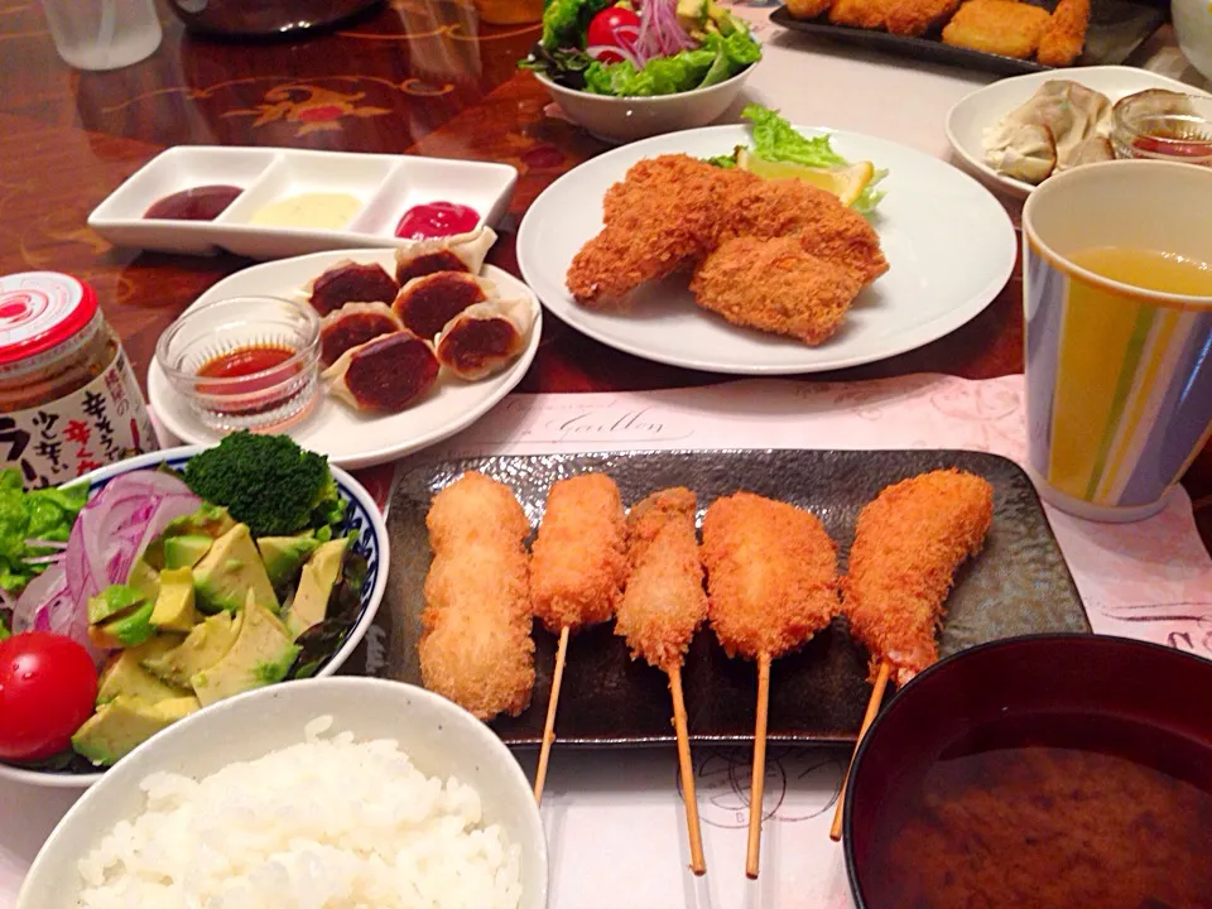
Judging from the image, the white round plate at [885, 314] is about 24.0 centimeters long.
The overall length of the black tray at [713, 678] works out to 25.6 centimeters.
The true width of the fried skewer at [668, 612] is 3.3 centimeters.
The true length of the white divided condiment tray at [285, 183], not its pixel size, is 24.1 centimeters.
